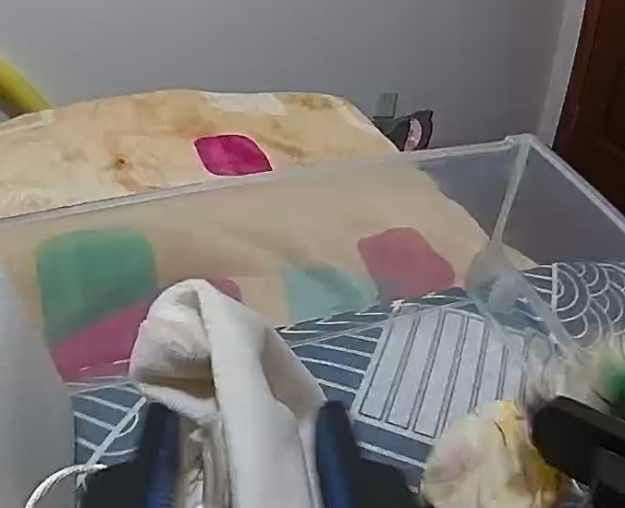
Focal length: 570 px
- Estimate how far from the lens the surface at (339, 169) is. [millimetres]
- 195 millimetres
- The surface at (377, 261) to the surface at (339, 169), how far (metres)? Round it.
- 0.05 metres
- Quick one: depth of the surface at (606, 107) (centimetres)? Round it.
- 192 centimetres
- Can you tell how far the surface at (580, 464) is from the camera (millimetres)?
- 115 millimetres
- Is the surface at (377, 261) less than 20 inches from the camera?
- yes
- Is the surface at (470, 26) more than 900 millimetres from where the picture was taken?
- yes
